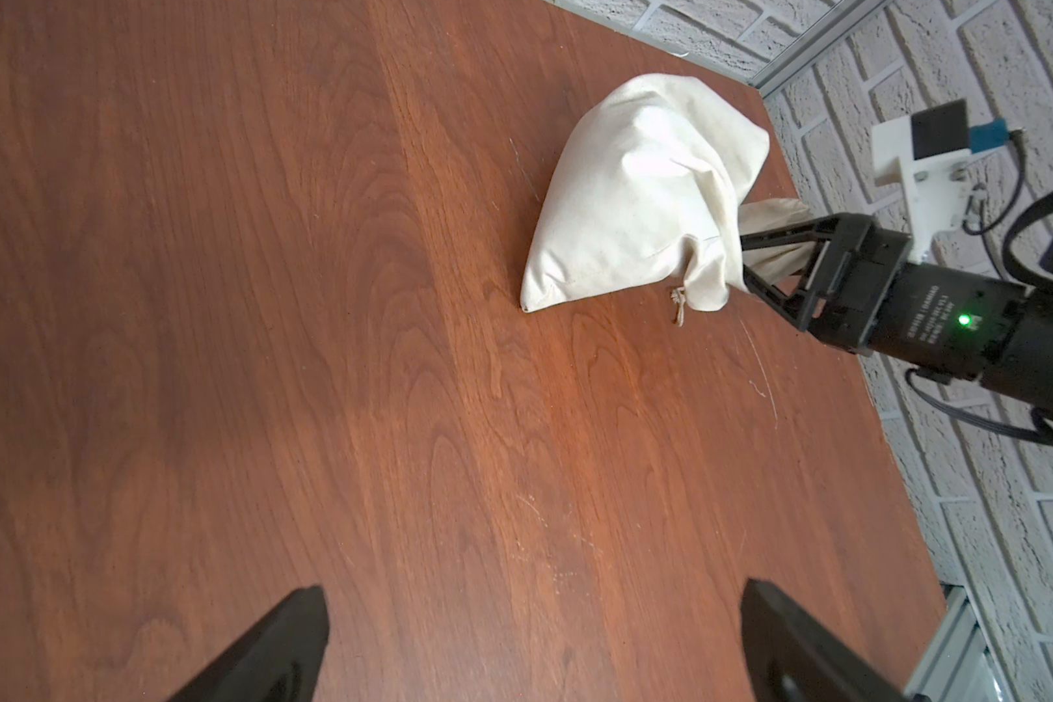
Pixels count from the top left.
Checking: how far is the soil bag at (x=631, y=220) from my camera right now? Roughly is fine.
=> Around 27 cm
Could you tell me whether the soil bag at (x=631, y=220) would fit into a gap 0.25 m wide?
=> Yes
